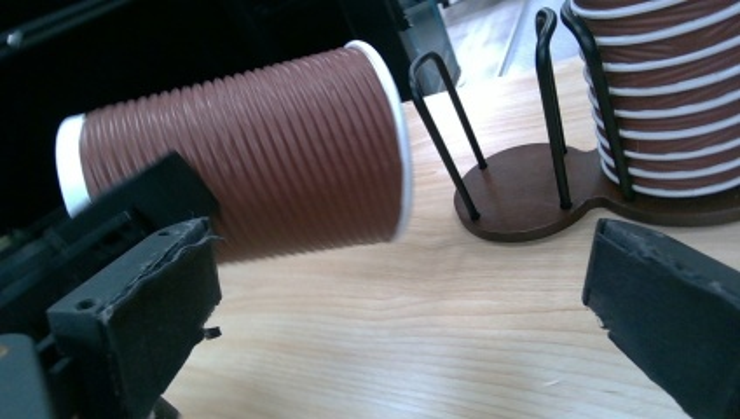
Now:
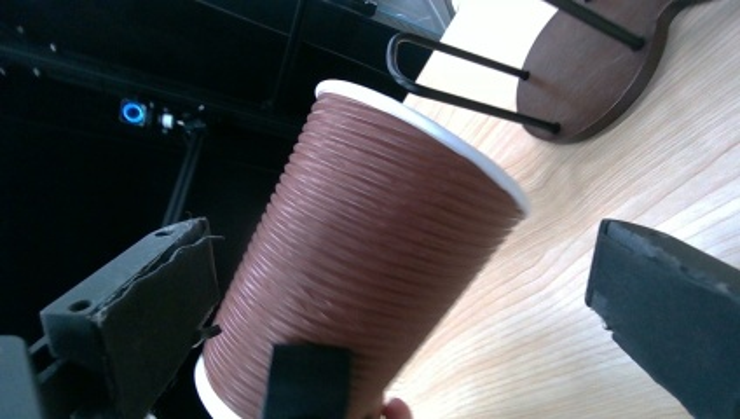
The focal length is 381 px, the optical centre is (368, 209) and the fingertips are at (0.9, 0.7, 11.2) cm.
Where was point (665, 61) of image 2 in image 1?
[571, 230]
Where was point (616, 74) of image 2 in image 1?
[539, 213]
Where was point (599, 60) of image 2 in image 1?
[537, 195]
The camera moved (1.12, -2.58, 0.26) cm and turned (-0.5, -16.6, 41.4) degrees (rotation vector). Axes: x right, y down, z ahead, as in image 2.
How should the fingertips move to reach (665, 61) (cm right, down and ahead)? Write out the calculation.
In image 1: (571, 230)
Lens distortion: small
Without the rotation = (571, 230) rotated by (0.5, 16.6, -41.4) degrees = (683, 16)
Parallax in y = 16 - 61 = -45 px
Pixels from centre = 16 - 209 = -193 px
Depth = (focal length * move down - pixels from centre * move ahead) / parallax = (381 * (-2.58) - (-193) * 0.26) / (-45) = (-982.98 - (-50.18)) / (-45) = -932.8 / (-45) = 20.7 cm
Right of the camera: about 16.3 cm
Down from the camera: about -8.1 cm
From the fingertips = (right, down, depth) - fingertips = (16.3, -8.1, 20.7) - (0.9, 0.7, 11.2) = (15.4, -8.8, 9.5) cm
Between the fingers? no
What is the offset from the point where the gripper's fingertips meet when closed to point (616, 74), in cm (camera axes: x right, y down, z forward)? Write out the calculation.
In image 1: (539, 213)
Lens distortion: small
Without the rotation = (539, 213) rotated by (0.5, 16.6, -41.4) degrees = (633, 32)
Parallax in y = 32 - 74 = -42 px
Pixels from centre = 32 - 209 = -177 px
Depth = (focal length * move down - pixels from centre * move ahead) / parallax = (381 * (-2.58) - (-177) * 0.26) / (-42) = (-982.98 - (-46.02)) / (-42) = -936.96 / (-42) = 22.3 cm
Right of the camera: about 14.7 cm
Down from the camera: about -8.0 cm
From the fingertips = (right, down, depth) - fingertips = (14.7, -8.0, 22.3) - (0.9, 0.7, 11.2) = (13.8, -8.7, 11.1) cm
Between the fingers? no
